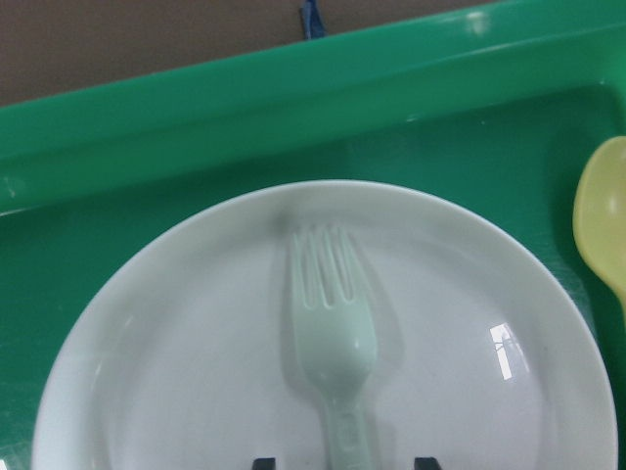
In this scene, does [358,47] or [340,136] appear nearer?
[358,47]

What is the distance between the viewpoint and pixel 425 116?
0.16m

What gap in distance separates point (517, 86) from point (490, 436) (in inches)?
4.71

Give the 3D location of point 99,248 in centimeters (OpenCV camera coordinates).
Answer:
(-7.2, 0.4, 15.3)

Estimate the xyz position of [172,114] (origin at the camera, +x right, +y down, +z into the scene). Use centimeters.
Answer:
(-3.8, -3.3, 12.2)

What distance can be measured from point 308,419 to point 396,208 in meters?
0.07

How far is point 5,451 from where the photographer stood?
15.4 centimetres

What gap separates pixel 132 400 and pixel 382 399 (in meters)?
0.08

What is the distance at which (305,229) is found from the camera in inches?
5.77

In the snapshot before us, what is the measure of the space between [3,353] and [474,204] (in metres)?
0.17

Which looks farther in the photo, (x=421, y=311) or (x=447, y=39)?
(x=421, y=311)

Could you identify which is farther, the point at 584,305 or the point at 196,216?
the point at 584,305

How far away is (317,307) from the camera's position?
14.6 cm

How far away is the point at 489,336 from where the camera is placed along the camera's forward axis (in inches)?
6.09

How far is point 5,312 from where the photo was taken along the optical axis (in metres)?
0.15

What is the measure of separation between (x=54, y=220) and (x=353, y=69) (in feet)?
0.36

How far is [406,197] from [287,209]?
3.7 centimetres

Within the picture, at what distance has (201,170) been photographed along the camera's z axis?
0.501 ft

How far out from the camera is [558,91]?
162 millimetres

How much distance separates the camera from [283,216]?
14.2 centimetres

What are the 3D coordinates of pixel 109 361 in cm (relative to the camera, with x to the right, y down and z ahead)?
(-6.4, 3.9, 14.1)
